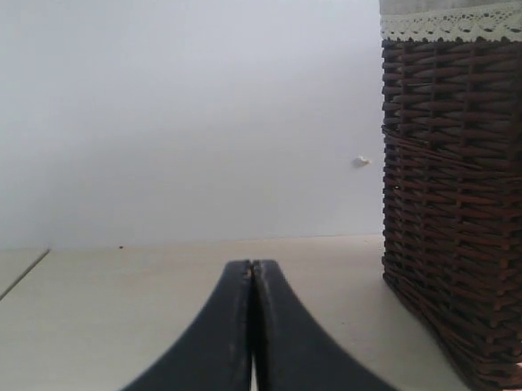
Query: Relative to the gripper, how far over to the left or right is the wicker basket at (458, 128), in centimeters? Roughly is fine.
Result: right by 17 cm
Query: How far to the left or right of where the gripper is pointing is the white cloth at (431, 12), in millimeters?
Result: right by 157 mm
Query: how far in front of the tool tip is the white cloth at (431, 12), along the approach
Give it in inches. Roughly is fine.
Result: approx. 12 in
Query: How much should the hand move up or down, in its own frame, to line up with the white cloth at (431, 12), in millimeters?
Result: up by 70 mm
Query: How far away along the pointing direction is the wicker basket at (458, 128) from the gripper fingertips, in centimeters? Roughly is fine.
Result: approx. 26 cm
